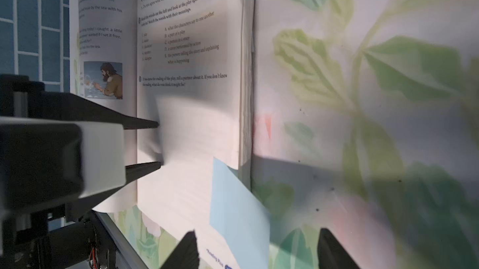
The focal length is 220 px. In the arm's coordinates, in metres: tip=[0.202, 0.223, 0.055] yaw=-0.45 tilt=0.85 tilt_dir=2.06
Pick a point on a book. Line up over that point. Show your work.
Book: pixel (163, 42)
Going straight down, the gripper lands at: (303, 202)
Gap right in the image ≈ -0.141 m
Gap up in the image ≈ 0.108 m
Image right, in the arm's axes = (cos(yaw), sin(yaw)) = (cos(-0.45), sin(-0.45)) = (0.900, -0.435)
Image up, in the arm's axes = (-sin(yaw), cos(yaw)) = (0.435, 0.900)
Move = gap right × image right + gap up × image up = -0.141 × (0.900, -0.435) + 0.108 × (0.435, 0.900) = (-0.080, 0.159) m
Target = tip + move = (0.202, 0.223) + (-0.080, 0.159) = (0.122, 0.382) m
Distance to move = √((-0.080)² + 0.159²) = 0.178 m
Lined up to begin with (within 0.02 m)? 0.178 ≥ 0.02, so no
